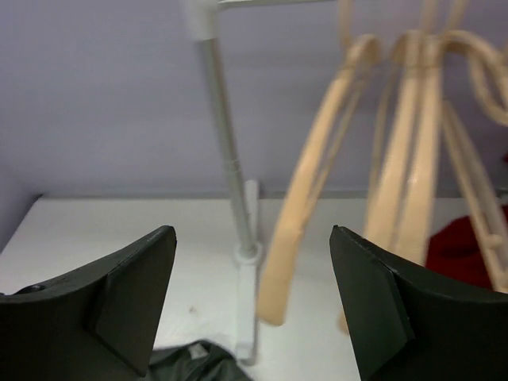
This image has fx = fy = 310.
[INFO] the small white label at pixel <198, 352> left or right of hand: Left.
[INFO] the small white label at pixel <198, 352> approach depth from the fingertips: 2 in.
